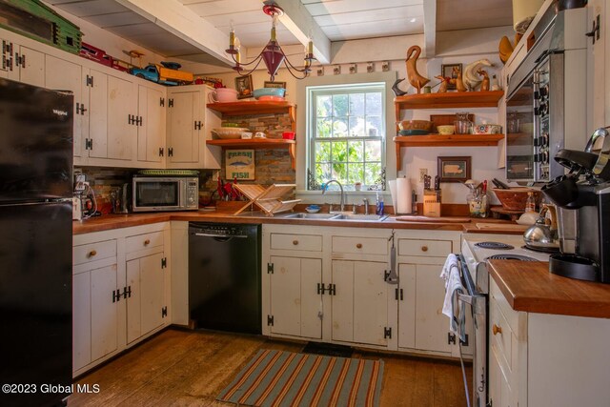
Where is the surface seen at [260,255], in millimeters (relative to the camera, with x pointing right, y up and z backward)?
(-345, -408, -2887)

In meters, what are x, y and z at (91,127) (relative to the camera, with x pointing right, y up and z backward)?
(-1.61, 0.58, -2.79)

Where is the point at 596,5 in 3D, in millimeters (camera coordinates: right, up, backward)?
(1108, 754, -1409)

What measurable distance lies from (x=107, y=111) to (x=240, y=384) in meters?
2.27

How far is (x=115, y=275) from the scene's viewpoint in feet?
8.41

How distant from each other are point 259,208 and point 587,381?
256cm

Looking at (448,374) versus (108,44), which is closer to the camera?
(448,374)

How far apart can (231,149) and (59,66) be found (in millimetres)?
1551

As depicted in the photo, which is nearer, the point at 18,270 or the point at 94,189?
the point at 18,270

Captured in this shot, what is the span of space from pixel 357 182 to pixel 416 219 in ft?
2.64

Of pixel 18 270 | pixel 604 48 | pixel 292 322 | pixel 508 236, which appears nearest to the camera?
pixel 604 48

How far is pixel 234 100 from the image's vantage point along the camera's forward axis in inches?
137

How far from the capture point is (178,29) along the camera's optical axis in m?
2.77

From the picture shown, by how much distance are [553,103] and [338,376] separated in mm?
1906

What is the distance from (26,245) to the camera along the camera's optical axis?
176 cm

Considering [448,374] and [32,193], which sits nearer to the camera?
[32,193]

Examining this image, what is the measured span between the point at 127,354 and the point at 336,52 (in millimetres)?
3029

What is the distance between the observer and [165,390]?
220cm

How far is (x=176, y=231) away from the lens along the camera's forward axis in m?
3.09

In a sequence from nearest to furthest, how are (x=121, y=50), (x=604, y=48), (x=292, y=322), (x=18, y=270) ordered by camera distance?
(x=604, y=48) < (x=18, y=270) < (x=292, y=322) < (x=121, y=50)

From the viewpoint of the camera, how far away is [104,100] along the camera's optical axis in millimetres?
2885

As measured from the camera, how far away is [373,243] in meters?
2.66

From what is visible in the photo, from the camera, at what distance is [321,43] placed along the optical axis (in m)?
3.15
